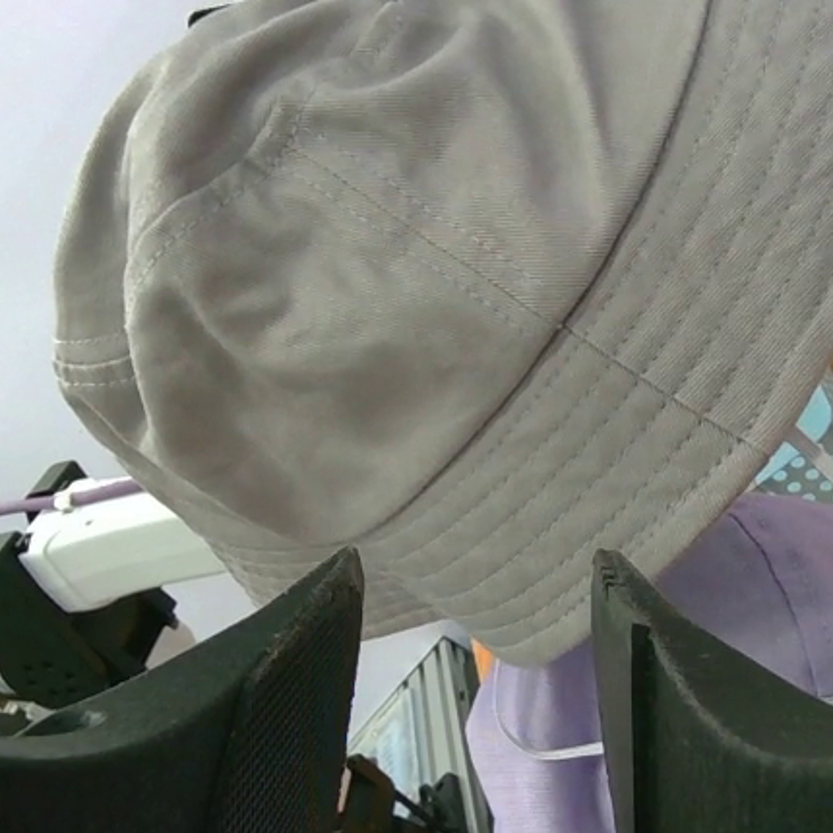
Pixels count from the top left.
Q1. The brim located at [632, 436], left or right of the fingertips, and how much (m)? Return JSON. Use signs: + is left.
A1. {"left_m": -0.030}

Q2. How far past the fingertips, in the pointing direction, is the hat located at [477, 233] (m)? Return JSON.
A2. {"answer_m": 0.058}

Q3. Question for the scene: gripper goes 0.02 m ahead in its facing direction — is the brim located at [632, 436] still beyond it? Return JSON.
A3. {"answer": true}

